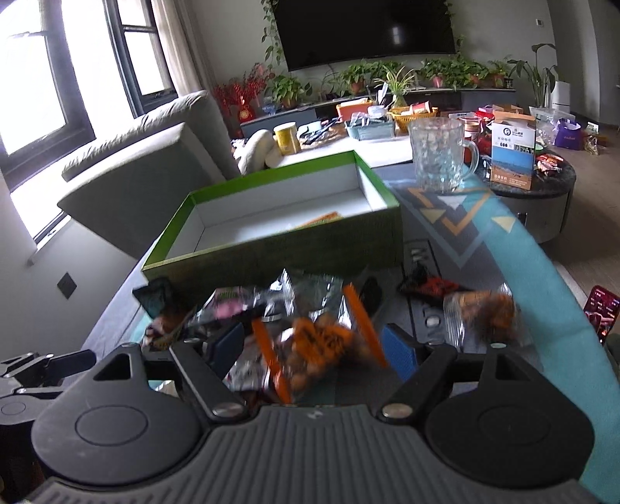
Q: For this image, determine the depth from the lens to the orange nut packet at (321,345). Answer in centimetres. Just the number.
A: 19
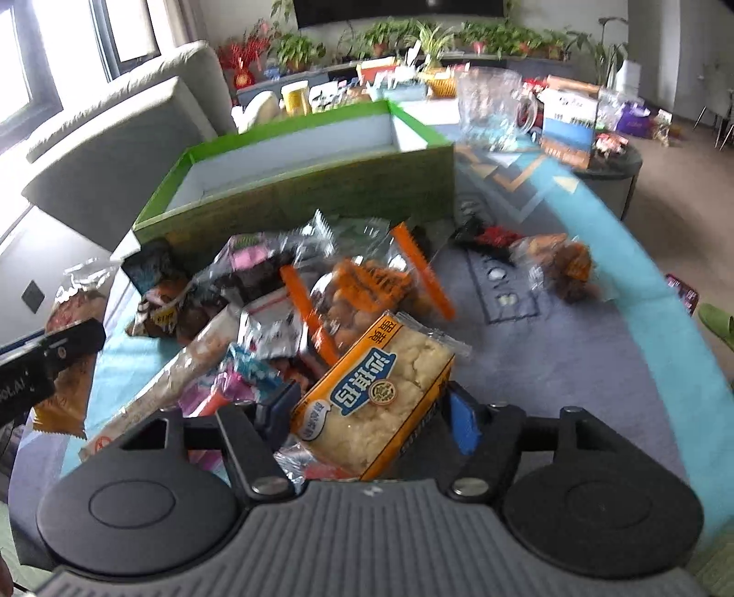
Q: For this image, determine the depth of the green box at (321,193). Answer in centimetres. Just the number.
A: 25
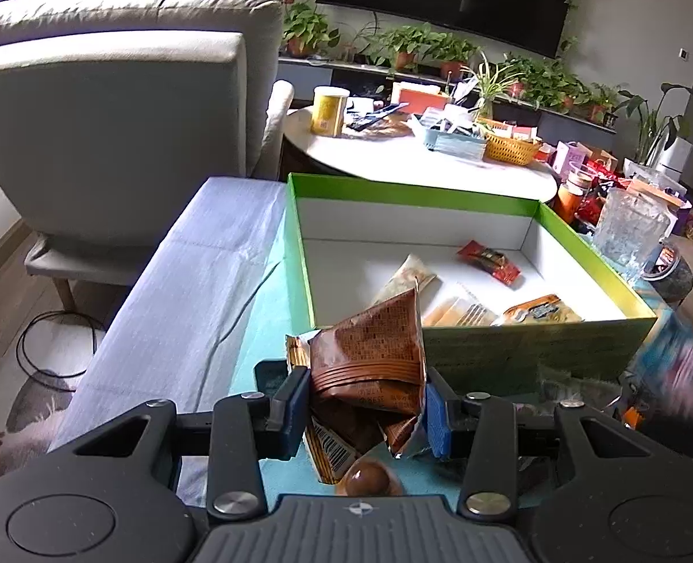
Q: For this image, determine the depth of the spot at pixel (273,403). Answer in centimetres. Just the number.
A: 11
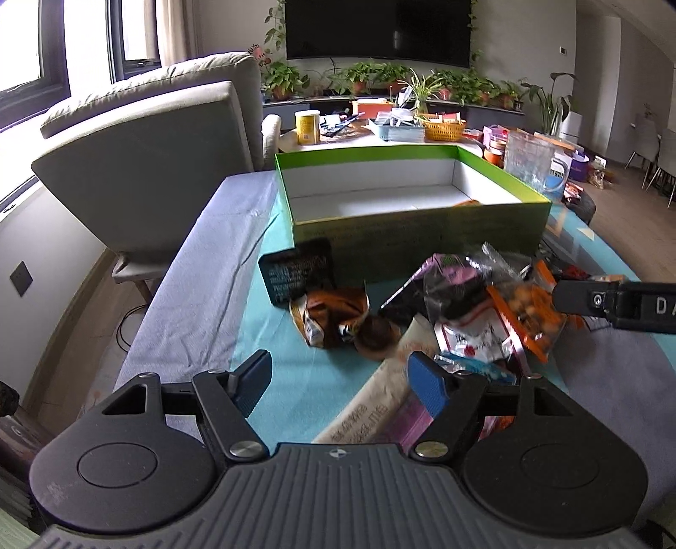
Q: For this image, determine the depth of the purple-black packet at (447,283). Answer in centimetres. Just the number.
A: 21
